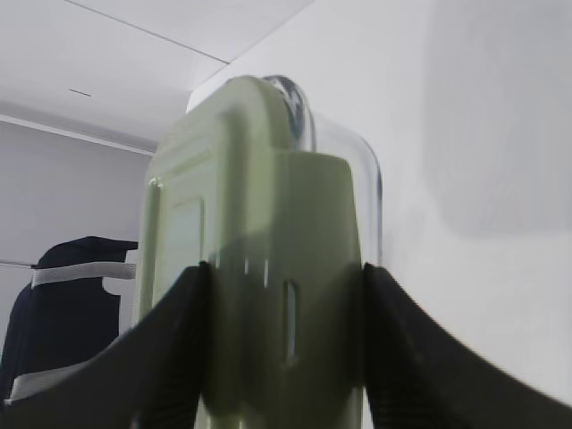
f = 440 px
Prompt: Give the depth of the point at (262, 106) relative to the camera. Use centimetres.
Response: roughly 11.7 cm

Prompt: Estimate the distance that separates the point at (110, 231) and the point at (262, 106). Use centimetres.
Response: roughly 123.8 cm

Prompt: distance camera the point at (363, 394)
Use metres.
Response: roughly 0.106 m

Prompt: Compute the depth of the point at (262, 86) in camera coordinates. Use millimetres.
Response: roughly 121 mm

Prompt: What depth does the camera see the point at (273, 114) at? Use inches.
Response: roughly 4.5 in

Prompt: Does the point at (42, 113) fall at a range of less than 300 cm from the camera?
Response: yep

